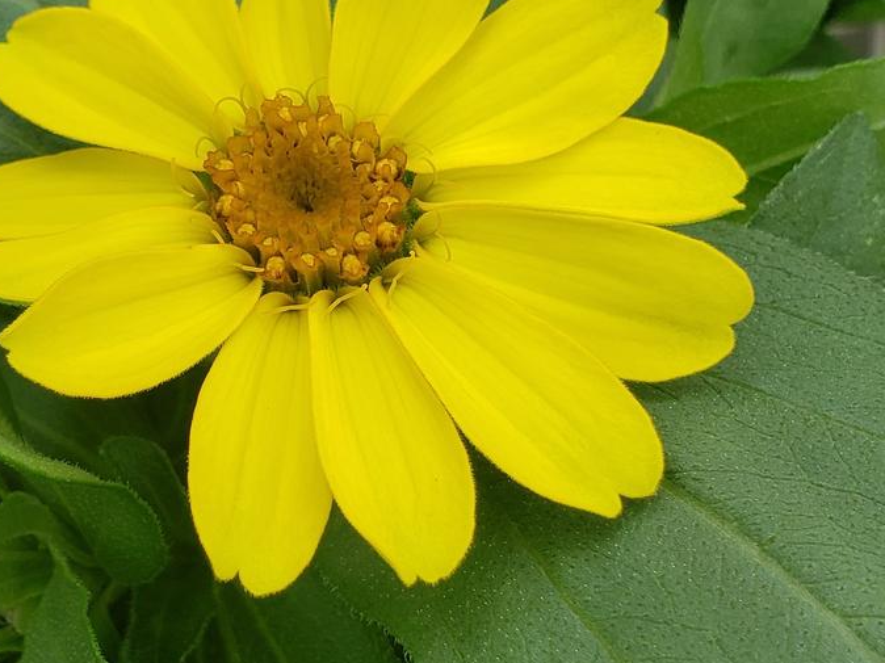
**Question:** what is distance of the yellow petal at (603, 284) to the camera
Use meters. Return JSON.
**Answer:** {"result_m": 0.112}

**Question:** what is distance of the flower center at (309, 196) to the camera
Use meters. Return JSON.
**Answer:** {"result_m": 0.122}

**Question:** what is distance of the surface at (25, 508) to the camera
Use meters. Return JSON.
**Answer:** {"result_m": 0.120}

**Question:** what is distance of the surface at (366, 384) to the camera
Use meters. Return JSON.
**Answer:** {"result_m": 0.112}

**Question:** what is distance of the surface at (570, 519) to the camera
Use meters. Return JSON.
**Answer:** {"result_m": 0.115}

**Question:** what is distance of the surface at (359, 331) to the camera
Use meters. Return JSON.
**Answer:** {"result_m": 0.115}

